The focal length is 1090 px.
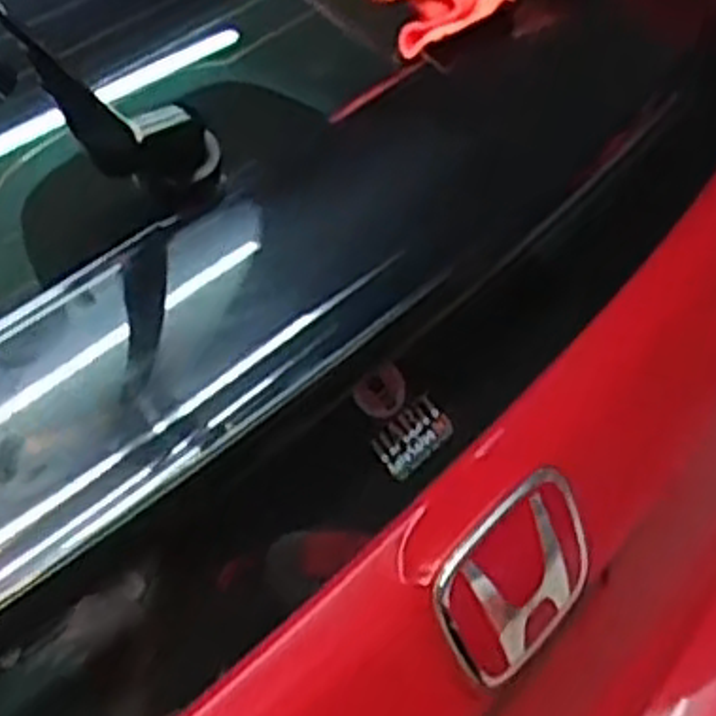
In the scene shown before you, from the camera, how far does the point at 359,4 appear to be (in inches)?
24.62

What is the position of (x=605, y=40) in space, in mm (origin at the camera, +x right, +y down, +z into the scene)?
(152, -194, 653)

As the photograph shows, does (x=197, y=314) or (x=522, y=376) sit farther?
(x=522, y=376)

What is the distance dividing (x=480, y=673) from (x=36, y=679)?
355 millimetres

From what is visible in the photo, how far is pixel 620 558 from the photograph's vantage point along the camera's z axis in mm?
958

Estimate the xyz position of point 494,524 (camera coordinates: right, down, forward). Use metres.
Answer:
(0.067, 0.081, 0.534)

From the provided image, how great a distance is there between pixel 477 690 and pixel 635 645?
1.487 ft

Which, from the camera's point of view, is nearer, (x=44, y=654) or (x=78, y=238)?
(x=78, y=238)

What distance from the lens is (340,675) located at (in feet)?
1.666

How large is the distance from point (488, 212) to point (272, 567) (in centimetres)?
29.3

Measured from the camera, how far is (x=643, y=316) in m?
1.132

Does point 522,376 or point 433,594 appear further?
point 522,376

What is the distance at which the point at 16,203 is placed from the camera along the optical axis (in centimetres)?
51.8

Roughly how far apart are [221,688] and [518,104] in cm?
38.3

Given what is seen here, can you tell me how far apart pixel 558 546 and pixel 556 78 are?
289mm

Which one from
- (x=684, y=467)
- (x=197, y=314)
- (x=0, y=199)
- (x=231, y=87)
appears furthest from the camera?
(x=684, y=467)

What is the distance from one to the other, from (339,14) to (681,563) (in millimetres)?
578

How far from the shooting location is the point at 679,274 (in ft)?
3.535

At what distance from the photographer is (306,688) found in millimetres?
502

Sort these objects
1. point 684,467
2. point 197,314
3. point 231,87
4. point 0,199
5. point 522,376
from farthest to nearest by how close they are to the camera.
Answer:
1. point 684,467
2. point 522,376
3. point 197,314
4. point 231,87
5. point 0,199

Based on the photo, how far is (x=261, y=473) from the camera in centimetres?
72.6

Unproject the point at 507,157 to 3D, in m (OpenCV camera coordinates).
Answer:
(0.091, -0.122, 0.658)

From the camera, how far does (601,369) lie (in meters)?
0.923
